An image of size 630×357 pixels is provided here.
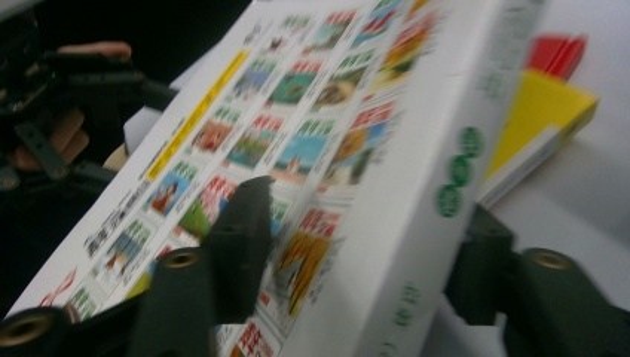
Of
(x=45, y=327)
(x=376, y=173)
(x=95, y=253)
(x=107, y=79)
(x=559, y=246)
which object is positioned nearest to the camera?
(x=45, y=327)

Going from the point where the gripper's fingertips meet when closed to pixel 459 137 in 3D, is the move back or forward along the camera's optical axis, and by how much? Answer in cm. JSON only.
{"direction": "back", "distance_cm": 2.5}

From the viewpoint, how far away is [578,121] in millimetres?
130

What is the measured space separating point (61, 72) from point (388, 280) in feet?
0.863

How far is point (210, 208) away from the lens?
0.142 meters

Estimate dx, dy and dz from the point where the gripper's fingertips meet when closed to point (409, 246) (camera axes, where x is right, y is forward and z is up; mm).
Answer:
(16, -29, -11)

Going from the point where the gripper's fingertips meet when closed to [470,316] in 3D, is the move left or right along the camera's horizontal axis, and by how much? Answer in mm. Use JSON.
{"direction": "right", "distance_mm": 27}

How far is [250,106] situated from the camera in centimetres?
16.6

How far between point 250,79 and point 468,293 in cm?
14.9

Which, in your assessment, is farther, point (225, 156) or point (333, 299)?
point (225, 156)

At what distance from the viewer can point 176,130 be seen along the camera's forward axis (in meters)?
0.185

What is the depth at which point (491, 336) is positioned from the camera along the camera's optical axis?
121 millimetres

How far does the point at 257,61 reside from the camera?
0.182 m

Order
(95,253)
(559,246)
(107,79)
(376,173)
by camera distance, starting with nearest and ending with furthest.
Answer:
(376,173)
(559,246)
(95,253)
(107,79)

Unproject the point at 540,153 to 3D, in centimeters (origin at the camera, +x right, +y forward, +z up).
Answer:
(9.0, 12.9, 1.0)

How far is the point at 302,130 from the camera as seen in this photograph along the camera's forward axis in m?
0.140

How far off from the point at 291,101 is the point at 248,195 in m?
0.077

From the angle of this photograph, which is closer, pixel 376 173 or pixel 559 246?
pixel 376 173

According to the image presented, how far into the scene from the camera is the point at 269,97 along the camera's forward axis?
16.2 centimetres

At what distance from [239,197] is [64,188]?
0.528ft

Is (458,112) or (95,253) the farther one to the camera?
(95,253)

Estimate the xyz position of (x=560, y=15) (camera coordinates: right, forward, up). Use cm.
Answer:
(14.4, 18.7, 9.5)

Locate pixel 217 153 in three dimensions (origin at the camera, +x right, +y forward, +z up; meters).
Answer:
(-0.048, 0.159, 0.012)

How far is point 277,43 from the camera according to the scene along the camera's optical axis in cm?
18.2

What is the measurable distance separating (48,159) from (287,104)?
14.7 centimetres

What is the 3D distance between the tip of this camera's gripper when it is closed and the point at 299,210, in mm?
15
